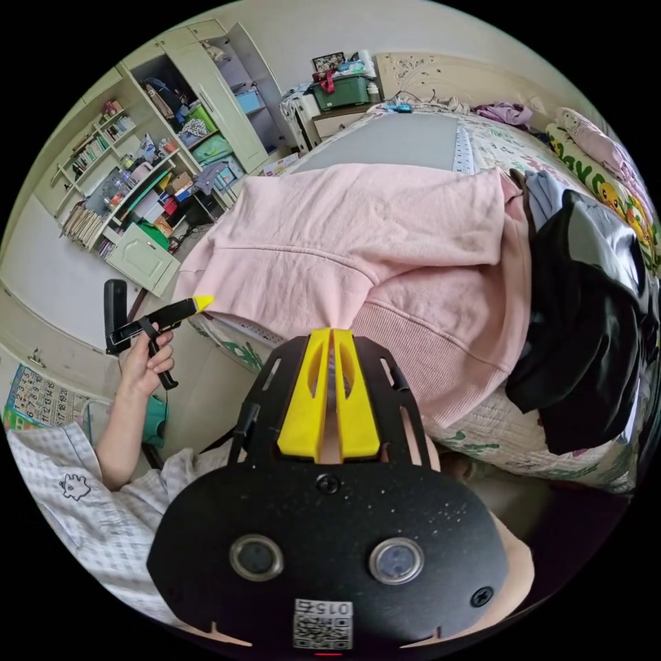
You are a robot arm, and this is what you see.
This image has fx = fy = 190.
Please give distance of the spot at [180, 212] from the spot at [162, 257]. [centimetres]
78.2 centimetres
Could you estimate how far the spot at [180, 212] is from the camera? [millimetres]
1814 millimetres
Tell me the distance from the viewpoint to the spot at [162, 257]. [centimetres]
161.7 centimetres
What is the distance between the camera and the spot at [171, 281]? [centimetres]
181.7 centimetres
